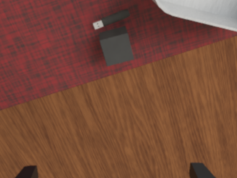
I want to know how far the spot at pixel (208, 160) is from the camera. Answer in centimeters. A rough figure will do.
135 cm

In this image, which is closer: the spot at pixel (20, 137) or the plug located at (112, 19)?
the plug located at (112, 19)

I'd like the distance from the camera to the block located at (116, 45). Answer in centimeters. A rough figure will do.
34 cm

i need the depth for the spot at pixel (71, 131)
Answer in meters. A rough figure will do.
1.22 m

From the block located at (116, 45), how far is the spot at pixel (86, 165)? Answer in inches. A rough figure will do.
42 in

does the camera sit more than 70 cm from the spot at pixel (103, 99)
yes

